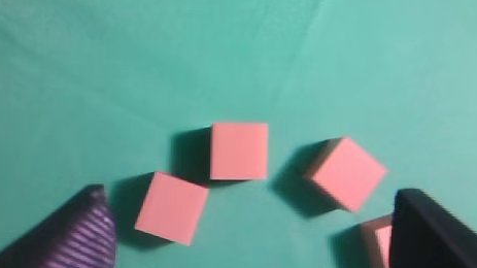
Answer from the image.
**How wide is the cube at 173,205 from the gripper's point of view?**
3.0 cm

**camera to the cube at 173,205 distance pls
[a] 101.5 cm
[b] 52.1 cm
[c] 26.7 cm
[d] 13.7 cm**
[c] 26.7 cm

